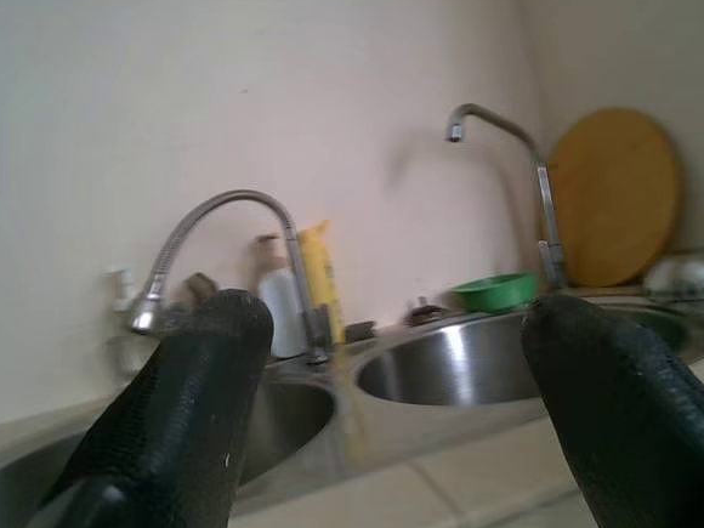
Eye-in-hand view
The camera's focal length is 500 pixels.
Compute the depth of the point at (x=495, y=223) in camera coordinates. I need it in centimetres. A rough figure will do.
88 centimetres

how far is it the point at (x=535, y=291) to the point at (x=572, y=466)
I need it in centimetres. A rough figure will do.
81 centimetres

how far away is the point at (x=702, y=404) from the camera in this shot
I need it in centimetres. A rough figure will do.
6 centimetres

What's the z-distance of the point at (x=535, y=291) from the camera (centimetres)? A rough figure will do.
85 centimetres

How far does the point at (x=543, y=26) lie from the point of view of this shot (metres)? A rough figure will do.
0.86 metres

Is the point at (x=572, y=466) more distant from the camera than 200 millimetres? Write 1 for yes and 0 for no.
0

